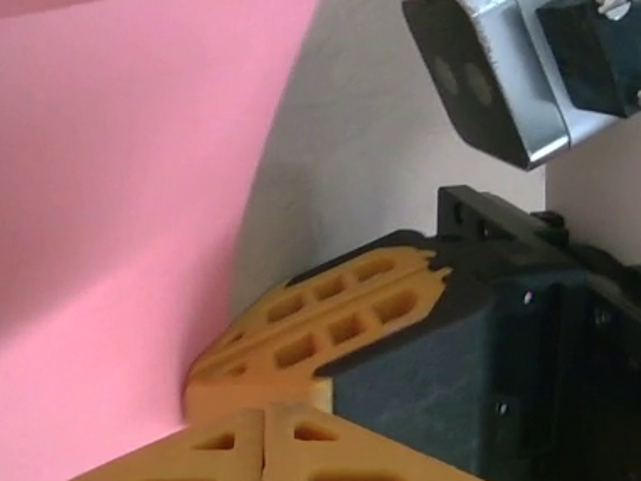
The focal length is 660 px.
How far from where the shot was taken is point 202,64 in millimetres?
138

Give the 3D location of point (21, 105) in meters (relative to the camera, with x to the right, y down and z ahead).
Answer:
(-0.050, -0.022, 0.104)

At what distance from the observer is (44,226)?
0.368 feet

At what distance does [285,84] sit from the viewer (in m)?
0.165

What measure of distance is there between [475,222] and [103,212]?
0.101 meters

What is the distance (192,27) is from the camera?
0.134 m

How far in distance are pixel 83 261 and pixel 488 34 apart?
9.1cm

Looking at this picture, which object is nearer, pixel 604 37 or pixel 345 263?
pixel 604 37

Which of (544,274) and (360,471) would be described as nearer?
(360,471)

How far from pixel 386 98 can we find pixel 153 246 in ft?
0.351

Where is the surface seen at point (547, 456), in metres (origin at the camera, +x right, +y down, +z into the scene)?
(0.049, 0.047, 0.153)

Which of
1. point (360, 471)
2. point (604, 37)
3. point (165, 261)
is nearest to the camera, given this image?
point (360, 471)

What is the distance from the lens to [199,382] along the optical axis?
14.8 centimetres

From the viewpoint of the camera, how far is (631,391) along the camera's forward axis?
13.4 cm

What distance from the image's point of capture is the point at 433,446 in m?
0.140

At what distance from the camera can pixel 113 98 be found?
0.120 metres

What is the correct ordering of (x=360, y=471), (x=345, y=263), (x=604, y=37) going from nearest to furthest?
(x=360, y=471) < (x=604, y=37) < (x=345, y=263)

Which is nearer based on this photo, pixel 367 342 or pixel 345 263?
pixel 367 342

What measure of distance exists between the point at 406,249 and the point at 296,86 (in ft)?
0.166

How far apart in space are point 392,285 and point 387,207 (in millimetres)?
77

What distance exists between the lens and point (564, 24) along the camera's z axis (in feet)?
0.412

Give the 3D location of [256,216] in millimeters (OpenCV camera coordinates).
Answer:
(-16, -6, 165)
